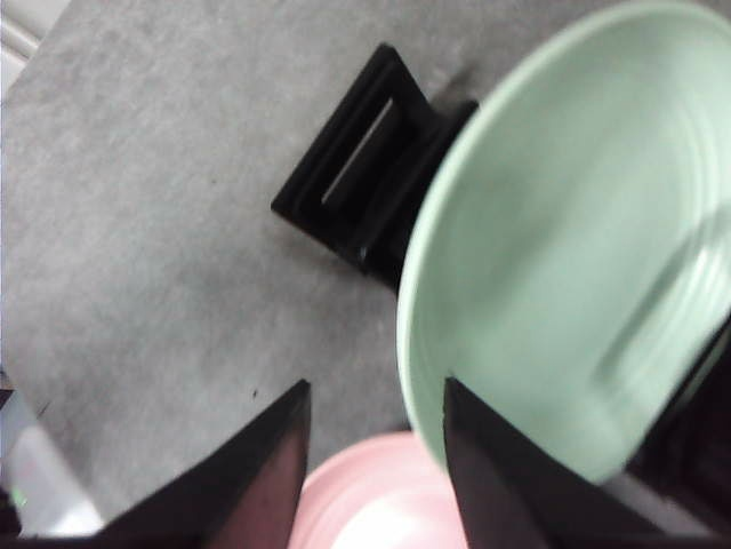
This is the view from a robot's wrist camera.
Determine whether the spot at pixel [193, 509] or the green plate at [571, 253] is closer to the camera.
spot at pixel [193, 509]
